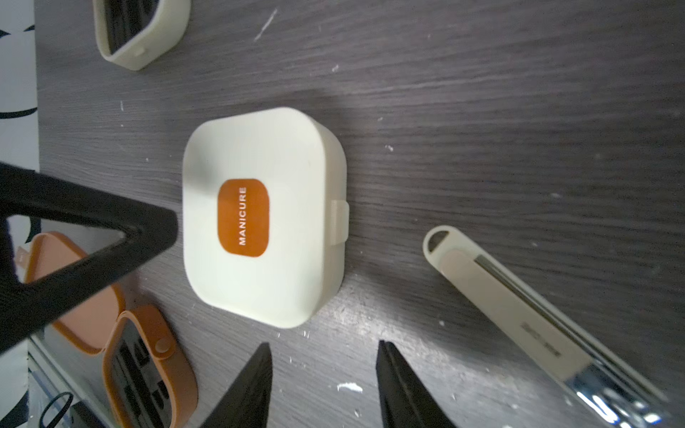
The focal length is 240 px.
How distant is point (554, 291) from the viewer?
96 mm

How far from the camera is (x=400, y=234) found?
0.122m

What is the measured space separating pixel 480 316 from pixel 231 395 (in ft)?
0.341

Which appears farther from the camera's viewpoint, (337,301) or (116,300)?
(116,300)

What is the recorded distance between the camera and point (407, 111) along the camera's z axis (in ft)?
0.382

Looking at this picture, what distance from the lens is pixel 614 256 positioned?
0.287ft

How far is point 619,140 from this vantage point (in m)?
0.085

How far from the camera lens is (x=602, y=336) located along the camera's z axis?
90 millimetres

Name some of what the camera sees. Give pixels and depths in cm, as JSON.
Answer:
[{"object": "tan-brown case", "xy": [141, 356], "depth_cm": 21.9}, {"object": "cream case", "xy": [260, 214], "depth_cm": 11.9}, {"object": "cream-handled clipper", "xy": [538, 315], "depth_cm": 9.4}]

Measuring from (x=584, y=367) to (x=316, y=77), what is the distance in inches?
6.67

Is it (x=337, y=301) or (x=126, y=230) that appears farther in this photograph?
(x=337, y=301)

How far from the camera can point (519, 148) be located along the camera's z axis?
0.322 feet

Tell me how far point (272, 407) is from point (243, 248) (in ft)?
0.248

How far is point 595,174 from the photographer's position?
0.290 ft

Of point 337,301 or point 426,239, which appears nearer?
point 426,239

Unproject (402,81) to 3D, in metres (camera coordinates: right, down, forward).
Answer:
(0.033, -0.060, 0.116)

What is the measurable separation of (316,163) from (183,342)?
0.214m

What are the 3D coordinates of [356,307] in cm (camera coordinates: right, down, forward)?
(1.2, 4.9, 13.7)
